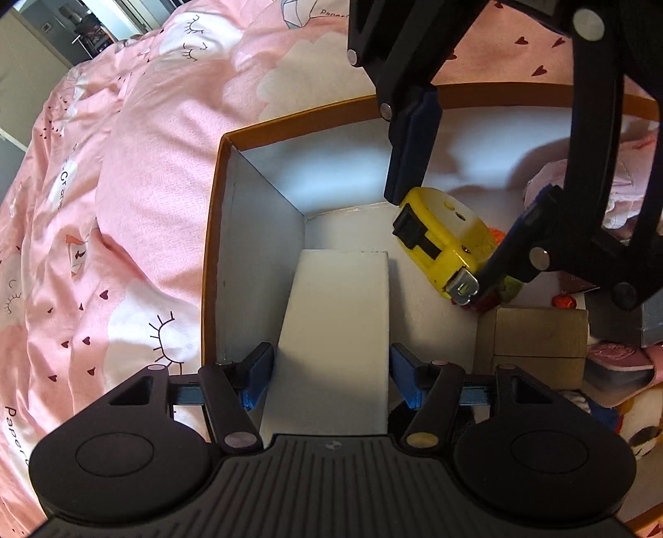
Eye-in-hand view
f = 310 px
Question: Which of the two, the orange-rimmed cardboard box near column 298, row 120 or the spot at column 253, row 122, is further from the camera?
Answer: The spot at column 253, row 122.

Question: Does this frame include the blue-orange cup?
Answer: No.

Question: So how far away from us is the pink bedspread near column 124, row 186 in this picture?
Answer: ~244 mm.

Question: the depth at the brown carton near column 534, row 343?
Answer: ~134 mm.

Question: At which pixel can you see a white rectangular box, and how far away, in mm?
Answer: column 338, row 331, 151 mm

